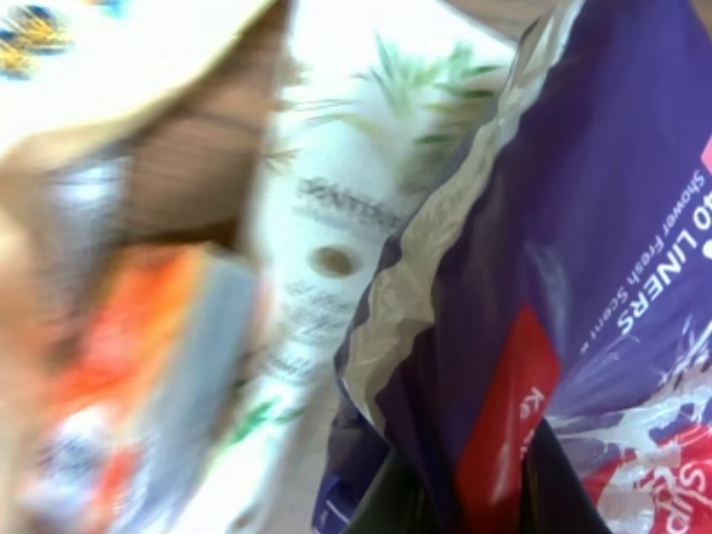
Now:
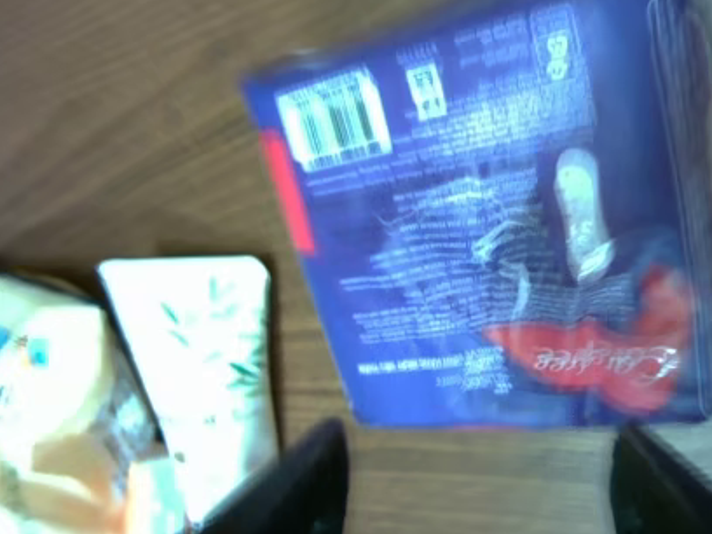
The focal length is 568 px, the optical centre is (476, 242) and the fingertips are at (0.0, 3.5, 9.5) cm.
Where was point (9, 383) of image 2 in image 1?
[58, 12]
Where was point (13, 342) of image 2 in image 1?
out of view
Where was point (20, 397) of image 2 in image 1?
[72, 43]
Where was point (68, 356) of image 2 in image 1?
[172, 25]
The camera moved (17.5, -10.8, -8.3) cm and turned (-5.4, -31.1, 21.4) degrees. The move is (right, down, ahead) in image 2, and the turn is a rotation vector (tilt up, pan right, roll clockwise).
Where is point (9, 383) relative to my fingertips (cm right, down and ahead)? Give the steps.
Same point in image 1: (58, 12)
Lens distortion: small
Corrected for the turn = (58, 12) rotated by (5.4, 31.1, -21.4) degrees = (364, 94)
Parallax in x = 364 − 9 = 355 px
Pixels from centre = 364 − 476 = -112 px
Depth = (focal length × move right − pixels from centre × move ahead) / parallax = (568 × 17.5 − (-112) × (-8.3)) / 355 = (9940 − 929.6) / 355 = 9010.4 / 355 = 25.4 cm
Right of the camera ≈ -21.2 cm
Down from the camera ≈ 6.4 cm
Offset = (right, down, depth) − fingertips = (-21.2, 6.4, 25.4) − (0.0, 3.5, 9.5) = (-21.2, 2.9, 15.9) cm
Is that point where the fingertips would close? no
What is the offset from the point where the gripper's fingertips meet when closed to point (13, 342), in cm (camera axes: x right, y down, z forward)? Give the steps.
Same point in image 1: out of view, so can't triangulate
Depth by eye ≈ 25.6 cm
Right of the camera ≈ -21.2 cm
Down from the camera ≈ 4.6 cm
Offset = (right, down, depth) − fingertips = (-21.2, 4.6, 25.6) − (0.0, 3.5, 9.5) = (-21.2, 1.1, 16.1) cm
Is that point where the fingertips would close? no
